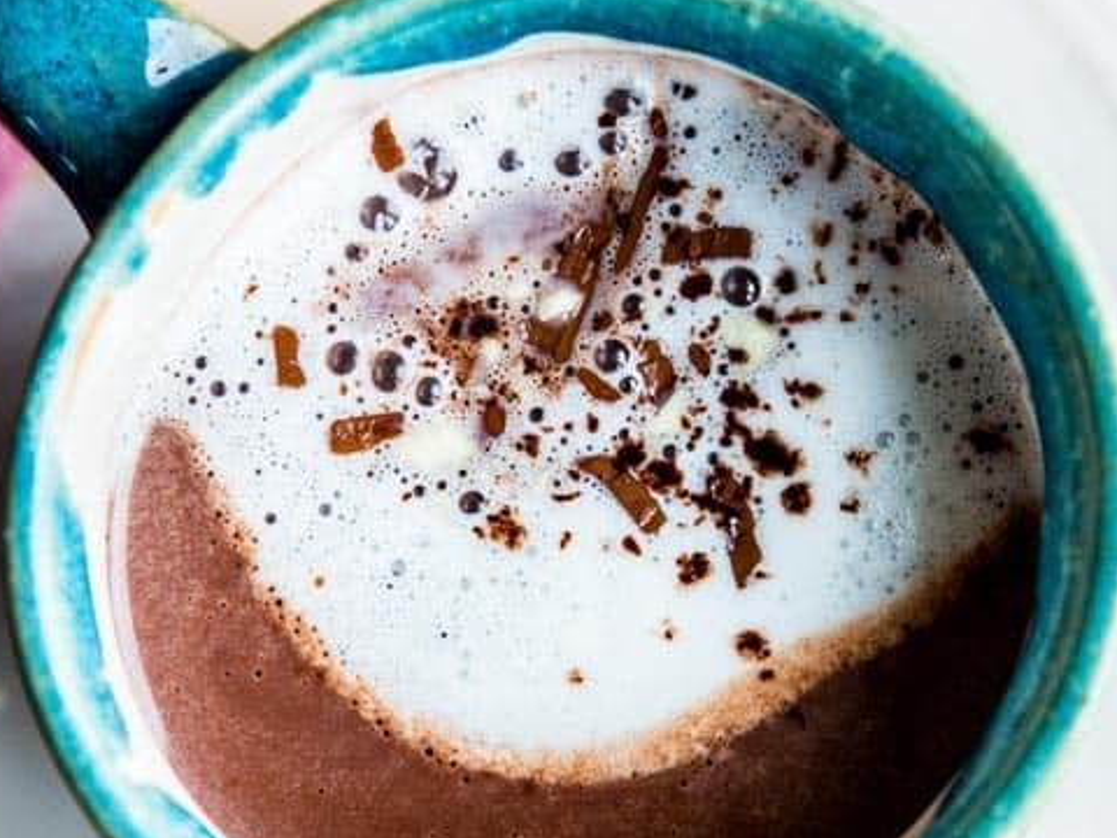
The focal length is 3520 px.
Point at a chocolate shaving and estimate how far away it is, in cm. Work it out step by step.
Location: (580, 278)
Edge pixels: (550, 357), (601, 215)
Span in the image = √((601 - 550)² + (357 - 215)²) = 151 px
Physical span ≈ 1.3 cm
Depth = focal length × physical span / span in the image = 3520 × 1.3 / 151 = 30.3 cm
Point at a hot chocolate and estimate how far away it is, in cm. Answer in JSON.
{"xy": [575, 506], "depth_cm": 29.1}
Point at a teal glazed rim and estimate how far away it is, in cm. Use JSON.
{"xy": [883, 131], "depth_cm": 28.4}
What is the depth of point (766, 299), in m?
0.292
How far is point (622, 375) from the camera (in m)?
0.292
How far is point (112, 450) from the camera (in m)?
0.290
